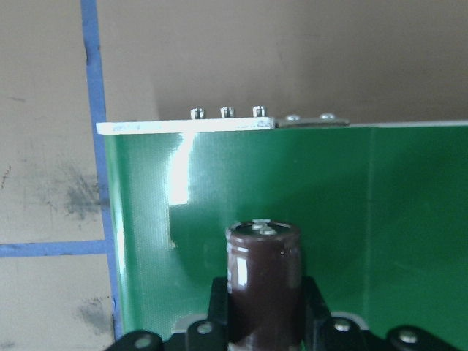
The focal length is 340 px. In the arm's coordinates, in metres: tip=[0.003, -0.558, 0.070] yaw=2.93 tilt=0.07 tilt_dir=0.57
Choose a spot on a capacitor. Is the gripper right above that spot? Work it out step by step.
Capacitor: at (262, 281)
Spot straight below the gripper: (262, 298)
Offset right in the image ≈ 0.000 m
Offset up in the image ≈ 0.021 m
Image right, in the arm's axes = (cos(yaw), sin(yaw)) = (cos(2.93), sin(2.93)) = (-0.978, 0.210)
Image up, in the arm's axes = (-sin(yaw), cos(yaw)) = (-0.210, -0.978)
Move = offset right · image right + offset up · image up = 0.000 · (-0.978, 0.210) + 0.021 · (-0.210, -0.978) = (-0.004, -0.021) m
Goal = tip + move = (0.003, -0.558) + (-0.004, -0.021) = (-0.001, -0.579) m
Distance to move = √((-0.004)² + (-0.021)²) = 0.021 m
Lined up (within 0.02 m)? 0.021 ≥ 0.02, so no
